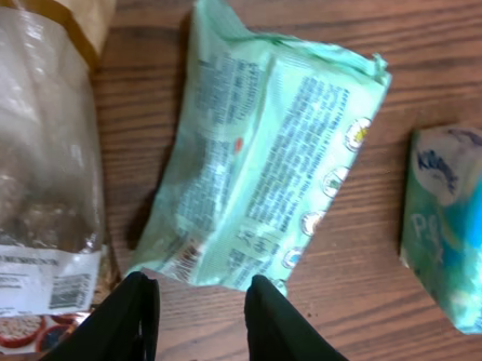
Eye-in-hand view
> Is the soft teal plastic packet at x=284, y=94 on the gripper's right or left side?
Should be right.
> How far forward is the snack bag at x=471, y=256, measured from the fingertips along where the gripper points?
Something like 3.0cm.
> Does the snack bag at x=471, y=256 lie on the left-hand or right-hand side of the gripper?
That's right.
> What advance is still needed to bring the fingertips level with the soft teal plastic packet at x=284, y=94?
Approximately 4.9cm.
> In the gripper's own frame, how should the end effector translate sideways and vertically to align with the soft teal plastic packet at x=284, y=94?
The gripper should go 3.1cm to the right and 4.1cm up.
